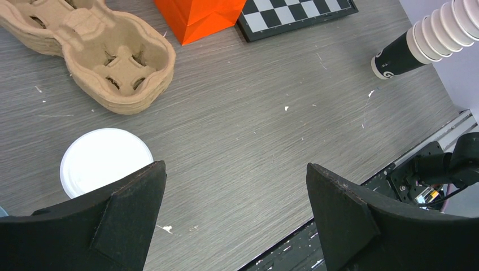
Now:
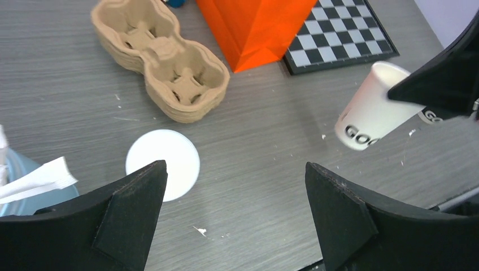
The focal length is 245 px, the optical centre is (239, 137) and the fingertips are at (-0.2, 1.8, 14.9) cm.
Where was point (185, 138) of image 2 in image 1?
[131, 135]
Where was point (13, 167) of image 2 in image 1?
out of view
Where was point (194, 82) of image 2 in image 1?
[134, 63]
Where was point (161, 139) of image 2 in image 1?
[103, 140]
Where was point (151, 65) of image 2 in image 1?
[71, 48]
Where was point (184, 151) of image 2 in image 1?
[133, 149]
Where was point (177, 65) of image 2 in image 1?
[109, 44]
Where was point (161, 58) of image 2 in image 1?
[84, 39]
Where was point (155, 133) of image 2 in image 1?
[94, 134]
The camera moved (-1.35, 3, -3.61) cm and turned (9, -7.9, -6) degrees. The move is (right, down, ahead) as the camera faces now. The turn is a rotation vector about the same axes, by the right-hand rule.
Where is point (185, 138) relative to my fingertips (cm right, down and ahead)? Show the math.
Same point in image 1: (131, 135)
Lens distortion: small
Without the rotation = (131, 135) rotated by (-9, 7.9, 6) degrees = (167, 164)
Parallax in y = 164 - 138 = 26 px
Pixels from centre = 164 - 137 = 27 px
Depth = (focal length × move down - pixels from centre × move ahead) / parallax = (245 × 3 - 27 × (-3.61)) / 26 = (735 - (-97.47)) / 26 = 832.47 / 26 = 32.0 cm
Right of the camera = (x - centre x) × depth / focal length = (185 - 239) × 32.0 / 245 = -7.1 cm
Down from the camera = (y - centre y) × depth / focal length = (138 - 137) × 32.0 / 245 = 0.1 cm
From the fingertips = (right, down, depth) - fingertips = (-7.1, 0.1, 32.0) - (-0.2, 1.8, 14.9) = (-6.9, -1.7, 17.1) cm
Between the fingers? no
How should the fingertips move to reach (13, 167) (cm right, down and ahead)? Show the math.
Same point in image 1: out of view, so can't triangulate
Depth by eye ≈ 19.2 cm
Right of the camera ≈ -17.9 cm
Down from the camera ≈ 2.4 cm
From the fingertips = (right, down, depth) - fingertips = (-17.9, 2.4, 19.2) - (-0.2, 1.8, 14.9) = (-17.7, 0.6, 4.3) cm
Between the fingers? no
